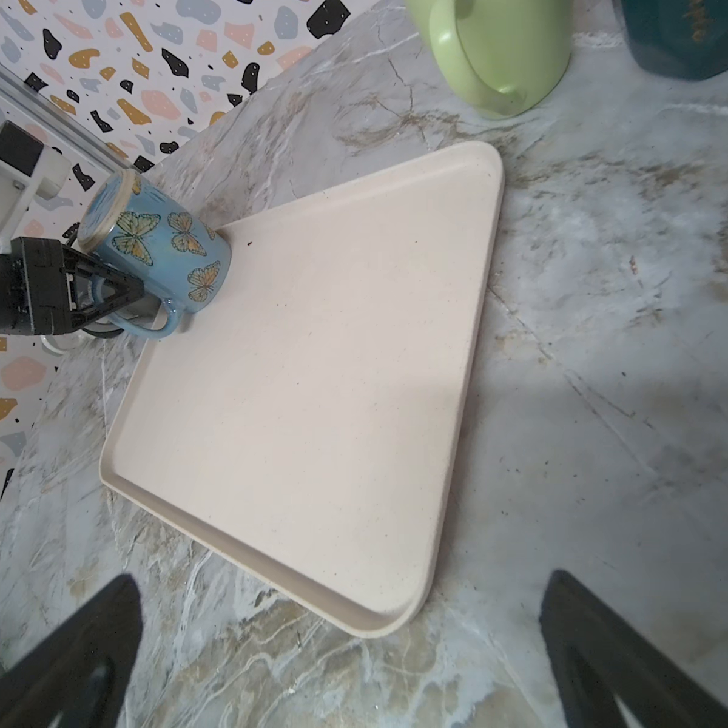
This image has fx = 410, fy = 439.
From the tips of the fingers, how far forward along the approach axis is the cream tray at (303, 390)? Give it in centimeters. -> 18.4 cm
how far sideways is the cream tray at (303, 390) from the tool tip
Give it in centimeters. -> Left 2.9 cm
